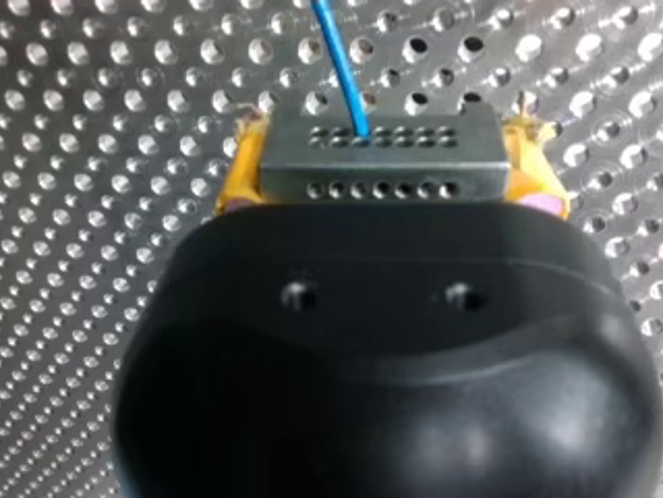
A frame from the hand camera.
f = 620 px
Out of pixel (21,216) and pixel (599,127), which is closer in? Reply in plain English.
Comparing pixel (21,216) and pixel (599,127), the smaller distance from the camera belongs to pixel (599,127).
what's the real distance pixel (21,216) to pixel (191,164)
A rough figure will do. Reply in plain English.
Pixel (21,216) and pixel (191,164) sit about 4 in from each other.
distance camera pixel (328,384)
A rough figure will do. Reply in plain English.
Measured from the camera, pixel (328,384) is 3 in away.
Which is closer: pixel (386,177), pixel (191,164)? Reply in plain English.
Between pixel (386,177) and pixel (191,164), the lens is nearest to pixel (386,177).
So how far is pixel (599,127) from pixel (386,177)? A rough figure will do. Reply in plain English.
Pixel (386,177) lies at a distance from pixel (599,127) of about 6 in.
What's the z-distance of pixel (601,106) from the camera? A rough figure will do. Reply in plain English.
The estimated depth of pixel (601,106) from the camera is 9 in.
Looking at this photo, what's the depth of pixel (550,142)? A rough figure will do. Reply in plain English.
The distance from the camera to pixel (550,142) is 9 in.
